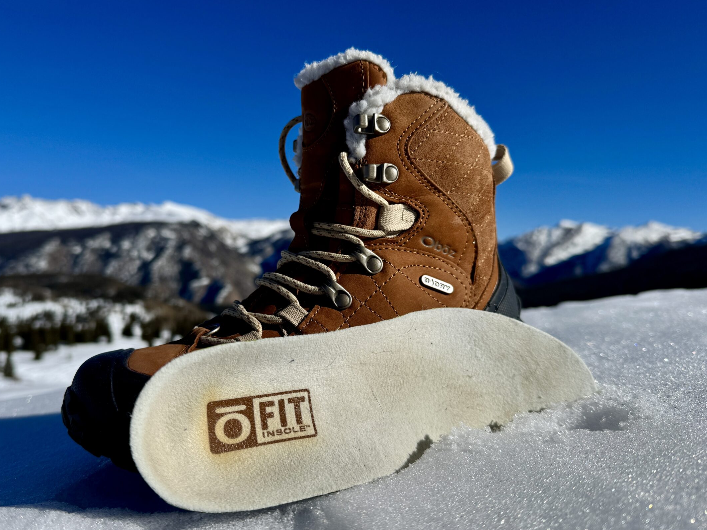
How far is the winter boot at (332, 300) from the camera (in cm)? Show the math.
Edges: (65, 390), (497, 226)
Real size ≈ 26.2 cm
Apparent size = √((497 − 65)² + (390 − 226)²) = 462 px
Focal length ≈ 560 px
Depth = focal length × real size ÷ apparent size = 560 × 26.2 ÷ 462 = 31.8 cm
